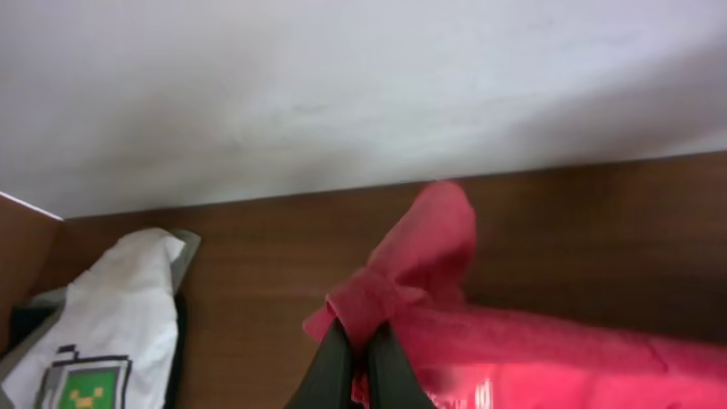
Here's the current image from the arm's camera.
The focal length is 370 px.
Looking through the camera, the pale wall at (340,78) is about 34.4 centimetres away.
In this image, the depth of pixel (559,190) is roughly 46.2 centimetres.
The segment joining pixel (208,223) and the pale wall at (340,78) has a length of 34.0 centimetres.
